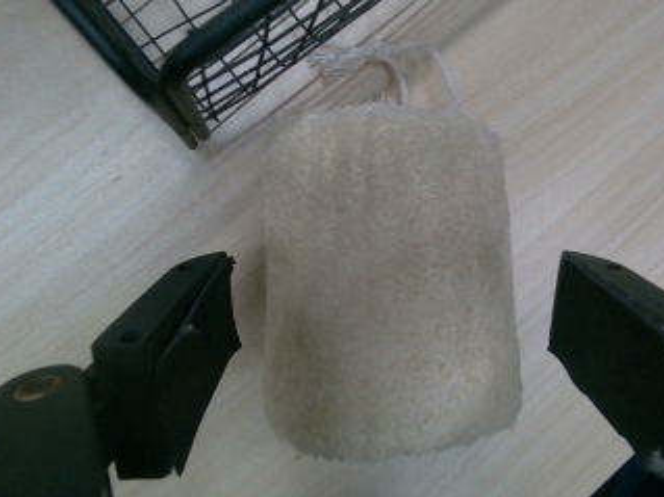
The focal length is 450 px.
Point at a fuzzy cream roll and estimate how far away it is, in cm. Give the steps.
Position in the image: (394, 373)
Opposite edges: (393, 105), (393, 454)
Apparent size = 454 - 105 = 349 px
Real size: about 7.2 cm
Depth = focal length * real size / apparent size = 450 * 7.2 / 349 = 9.3 cm
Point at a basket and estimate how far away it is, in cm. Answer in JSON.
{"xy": [198, 53], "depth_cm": 5.7}
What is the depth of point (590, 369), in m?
0.084
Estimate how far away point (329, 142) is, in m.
0.095
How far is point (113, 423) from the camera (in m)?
0.064
